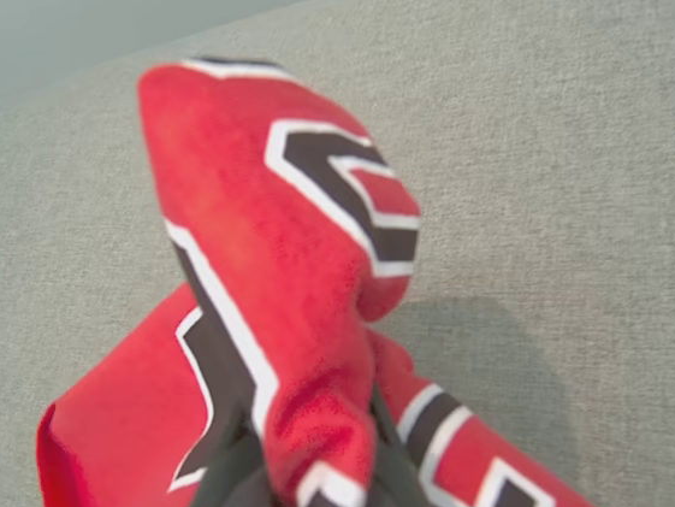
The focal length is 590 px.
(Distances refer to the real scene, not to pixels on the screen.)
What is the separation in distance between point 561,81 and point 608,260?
0.272ft

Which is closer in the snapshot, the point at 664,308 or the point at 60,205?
the point at 664,308

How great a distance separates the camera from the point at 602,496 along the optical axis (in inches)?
7.14

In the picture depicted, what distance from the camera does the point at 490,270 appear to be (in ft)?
0.741

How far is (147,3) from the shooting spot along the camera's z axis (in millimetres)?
751

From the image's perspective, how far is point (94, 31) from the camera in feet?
2.679

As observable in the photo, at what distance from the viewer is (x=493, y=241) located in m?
0.231

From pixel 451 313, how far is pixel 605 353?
53mm

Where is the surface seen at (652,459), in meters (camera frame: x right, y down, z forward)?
(0.094, 0.062, 0.180)

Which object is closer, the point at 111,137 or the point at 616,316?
the point at 616,316

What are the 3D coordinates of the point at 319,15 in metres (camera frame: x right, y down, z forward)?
(-0.012, -0.134, 0.348)

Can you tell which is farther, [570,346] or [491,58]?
[491,58]

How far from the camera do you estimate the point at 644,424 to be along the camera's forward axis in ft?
0.607

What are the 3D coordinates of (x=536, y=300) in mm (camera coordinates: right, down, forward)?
(69, 17, 214)

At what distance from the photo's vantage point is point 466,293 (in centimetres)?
22.6

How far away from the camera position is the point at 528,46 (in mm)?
269

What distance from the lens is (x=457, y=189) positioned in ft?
0.811

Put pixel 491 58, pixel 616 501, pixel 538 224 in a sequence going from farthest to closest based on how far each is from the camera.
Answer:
1. pixel 491 58
2. pixel 538 224
3. pixel 616 501

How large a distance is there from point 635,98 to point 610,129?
0.052 ft

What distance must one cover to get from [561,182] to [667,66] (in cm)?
5.9

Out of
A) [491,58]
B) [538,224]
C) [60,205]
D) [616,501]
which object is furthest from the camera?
[60,205]

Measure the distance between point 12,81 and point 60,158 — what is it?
686 mm

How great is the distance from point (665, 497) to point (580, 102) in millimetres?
146
